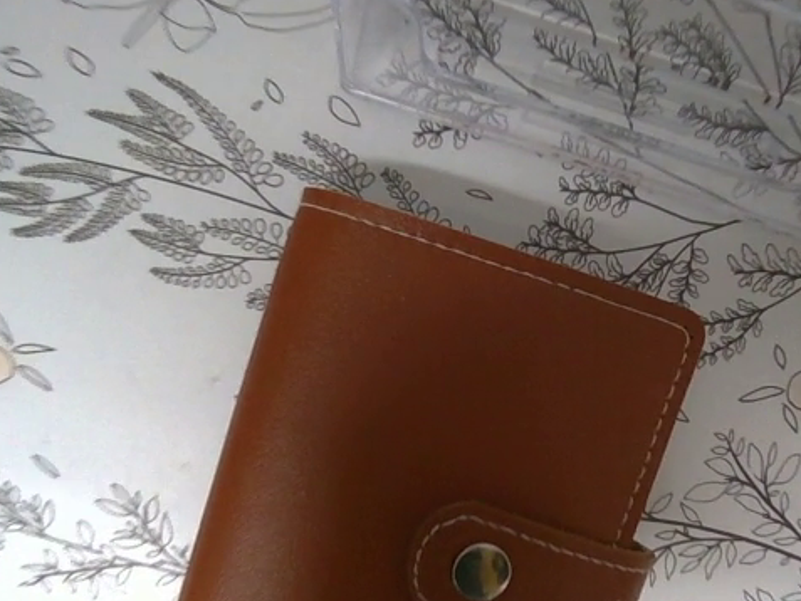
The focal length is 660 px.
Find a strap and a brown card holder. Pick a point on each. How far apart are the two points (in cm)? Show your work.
Strap: at (497, 571), depth: about 10.9 cm
Brown card holder: at (452, 391), depth: about 10.8 cm
Difference across the image: about 3.1 cm
Depth difference = 10.9 - 10.8 = 0.1 cm
Total distance = sqrt(difference across the image^2 + depth difference^2) = sqrt(3.1^2 + 0.1^2) = 3.1 cm
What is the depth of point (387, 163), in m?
0.12
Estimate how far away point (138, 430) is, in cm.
12.5
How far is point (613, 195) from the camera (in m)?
0.13
